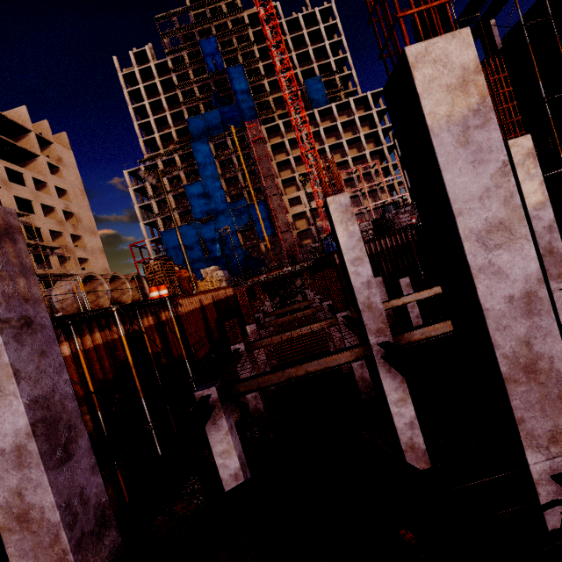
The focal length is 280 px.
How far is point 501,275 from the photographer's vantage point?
8.45 ft

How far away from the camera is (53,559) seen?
2.71 m

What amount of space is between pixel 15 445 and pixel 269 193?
59.7m

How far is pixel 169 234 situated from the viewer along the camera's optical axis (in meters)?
60.6

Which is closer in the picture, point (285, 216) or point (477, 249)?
point (477, 249)

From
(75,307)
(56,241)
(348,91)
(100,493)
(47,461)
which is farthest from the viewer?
(348,91)

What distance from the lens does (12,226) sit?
3152mm

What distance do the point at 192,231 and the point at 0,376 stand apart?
6116 centimetres

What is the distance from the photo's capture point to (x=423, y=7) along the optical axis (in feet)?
8.44

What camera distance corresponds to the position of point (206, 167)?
197 feet

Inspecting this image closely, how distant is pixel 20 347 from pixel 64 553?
2.04m

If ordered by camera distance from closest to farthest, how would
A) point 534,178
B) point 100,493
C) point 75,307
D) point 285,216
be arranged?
point 100,493, point 534,178, point 75,307, point 285,216

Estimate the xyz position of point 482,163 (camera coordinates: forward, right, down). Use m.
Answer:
(2.56, 1.83, -1.07)

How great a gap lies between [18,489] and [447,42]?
579 cm

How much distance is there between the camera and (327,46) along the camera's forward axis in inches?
2549

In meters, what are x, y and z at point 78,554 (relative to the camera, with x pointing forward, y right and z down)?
(2.77, -2.00, 2.70)

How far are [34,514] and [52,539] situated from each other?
11.7 inches

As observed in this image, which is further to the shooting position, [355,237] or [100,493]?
[355,237]

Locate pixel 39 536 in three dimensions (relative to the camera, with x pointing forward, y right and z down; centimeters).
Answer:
(271, -233, 246)

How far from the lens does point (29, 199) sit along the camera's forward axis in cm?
3922

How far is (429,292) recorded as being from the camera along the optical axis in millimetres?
12805

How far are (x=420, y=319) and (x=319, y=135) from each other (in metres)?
59.3
